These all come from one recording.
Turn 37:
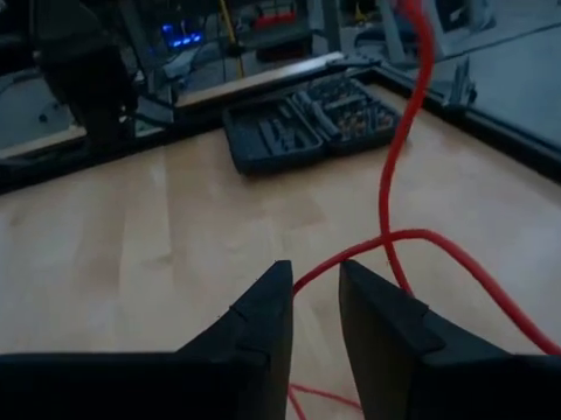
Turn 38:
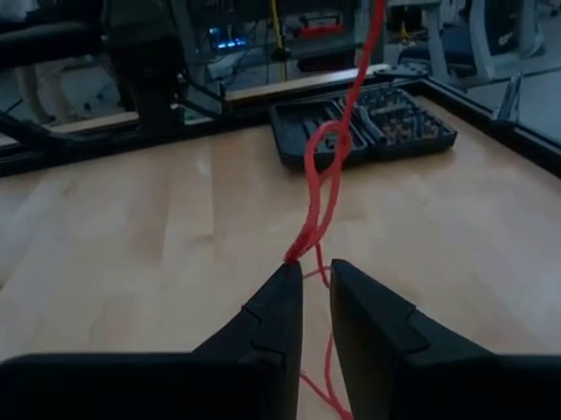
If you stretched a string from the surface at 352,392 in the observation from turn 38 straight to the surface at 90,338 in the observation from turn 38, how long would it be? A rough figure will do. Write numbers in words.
Two hundred nineteen millimetres
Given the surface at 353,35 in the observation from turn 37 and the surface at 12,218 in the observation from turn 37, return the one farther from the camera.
The surface at 353,35 in the observation from turn 37
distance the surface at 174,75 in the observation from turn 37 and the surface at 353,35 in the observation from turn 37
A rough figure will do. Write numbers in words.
One thousand one hundred ninety-one millimetres
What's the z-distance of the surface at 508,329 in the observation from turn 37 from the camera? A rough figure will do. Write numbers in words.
Two hundred four millimetres
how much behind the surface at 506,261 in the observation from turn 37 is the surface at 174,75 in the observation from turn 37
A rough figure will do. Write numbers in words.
Two thousand two hundred sixty-eight millimetres
